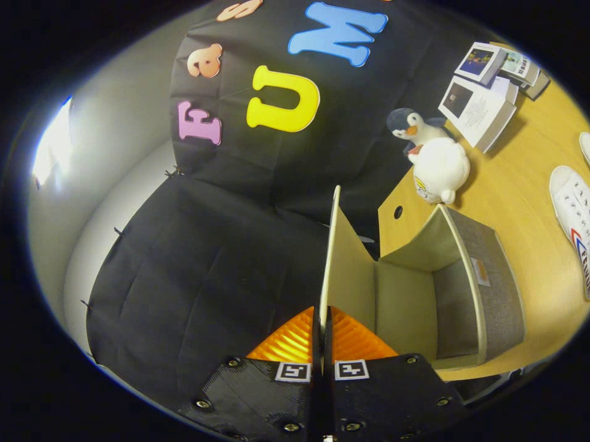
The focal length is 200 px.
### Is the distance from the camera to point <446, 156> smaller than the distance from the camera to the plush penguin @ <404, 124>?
Yes

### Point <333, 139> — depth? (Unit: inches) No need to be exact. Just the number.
29

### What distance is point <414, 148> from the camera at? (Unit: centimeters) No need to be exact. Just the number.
43

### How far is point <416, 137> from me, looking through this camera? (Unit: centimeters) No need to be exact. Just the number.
42

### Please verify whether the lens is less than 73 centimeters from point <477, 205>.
Yes

